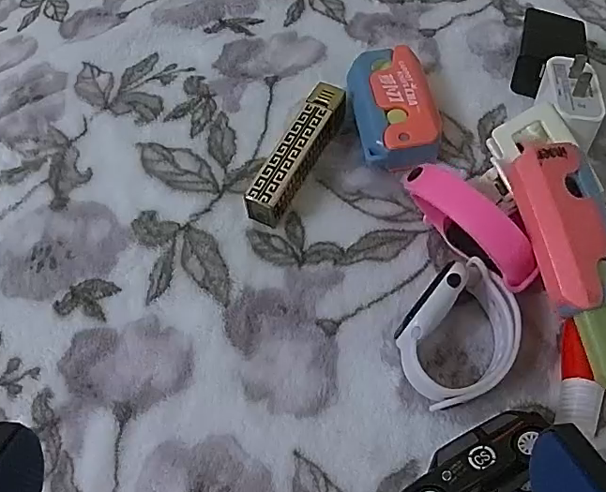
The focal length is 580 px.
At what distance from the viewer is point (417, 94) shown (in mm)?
287

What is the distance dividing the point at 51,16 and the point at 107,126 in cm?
14.7

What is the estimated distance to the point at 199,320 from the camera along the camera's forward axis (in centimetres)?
26.2

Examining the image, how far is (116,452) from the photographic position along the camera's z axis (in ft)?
0.769

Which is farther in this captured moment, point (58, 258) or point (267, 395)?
point (58, 258)

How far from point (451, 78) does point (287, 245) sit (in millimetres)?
143

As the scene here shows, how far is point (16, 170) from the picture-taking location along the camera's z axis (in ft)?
1.040

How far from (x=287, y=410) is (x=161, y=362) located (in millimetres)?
62

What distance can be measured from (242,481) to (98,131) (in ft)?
0.713

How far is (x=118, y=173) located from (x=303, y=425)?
6.74 inches

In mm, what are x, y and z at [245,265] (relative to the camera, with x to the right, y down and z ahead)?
(-27, 9, 274)

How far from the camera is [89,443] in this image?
23.7 cm

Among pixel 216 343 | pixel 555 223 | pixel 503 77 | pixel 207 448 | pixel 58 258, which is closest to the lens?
pixel 555 223

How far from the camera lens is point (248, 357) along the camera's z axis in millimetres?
252

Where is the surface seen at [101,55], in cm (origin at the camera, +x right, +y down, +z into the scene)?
(-13.2, -12.7, 35.2)

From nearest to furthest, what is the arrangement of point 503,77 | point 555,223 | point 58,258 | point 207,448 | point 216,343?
point 555,223
point 207,448
point 216,343
point 58,258
point 503,77

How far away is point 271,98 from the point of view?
32.1 centimetres

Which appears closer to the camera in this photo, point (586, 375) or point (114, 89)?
point (586, 375)

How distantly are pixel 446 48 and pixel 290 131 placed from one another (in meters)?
0.124

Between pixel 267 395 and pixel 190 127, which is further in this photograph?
pixel 190 127

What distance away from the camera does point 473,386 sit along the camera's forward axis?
8.79 inches

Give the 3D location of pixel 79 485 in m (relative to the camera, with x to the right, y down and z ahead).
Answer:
(-0.099, 0.107, 0.228)

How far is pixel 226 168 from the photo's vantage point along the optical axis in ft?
0.990
